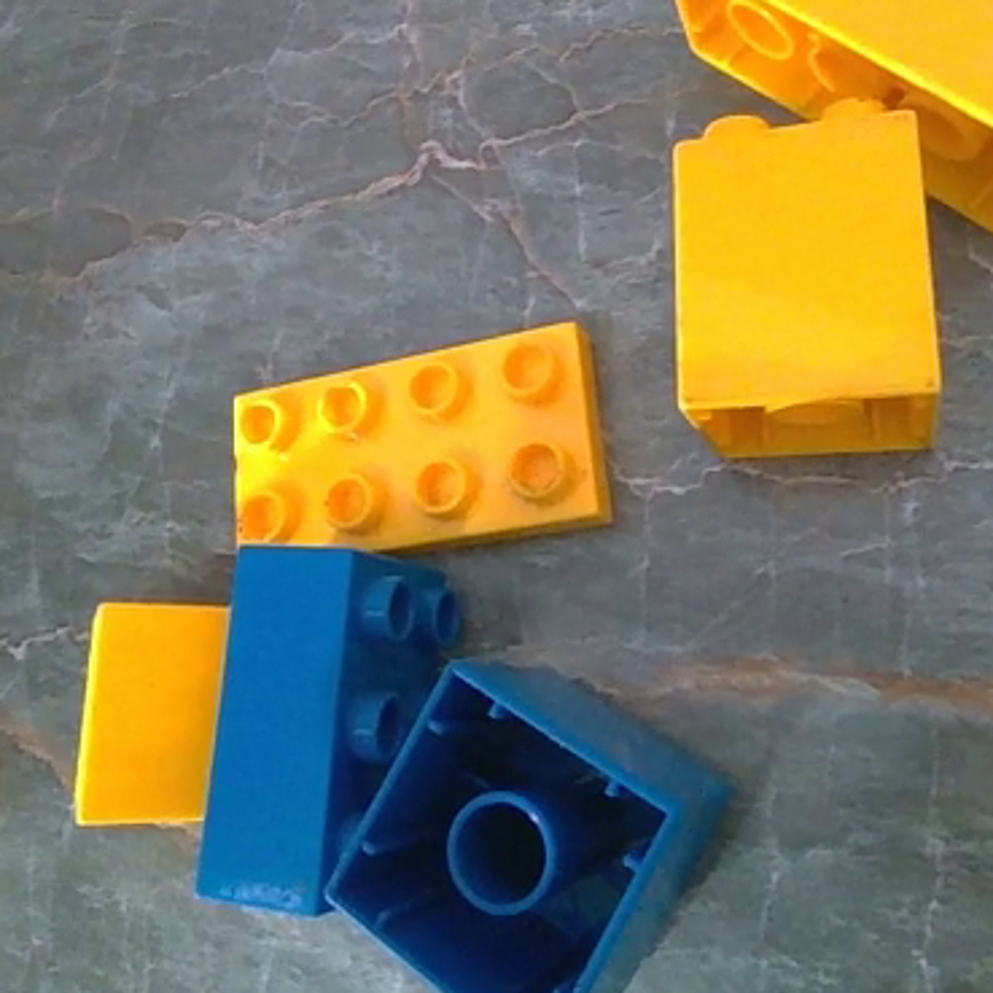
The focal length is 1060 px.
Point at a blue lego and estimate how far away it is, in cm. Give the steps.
Pixel: (337, 639)
Edge pixels: (308, 912), (353, 552)
Apparent size = sqrt((353 - 308)**2 + (912 - 552)**2) = 363 px
True size ~ 4.6 cm
Depth = focal length * true size / apparent size = 1060 * 4.6 / 363 = 13.4 cm
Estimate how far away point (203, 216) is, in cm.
21.3
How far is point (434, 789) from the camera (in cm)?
13.2
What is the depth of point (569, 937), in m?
0.142
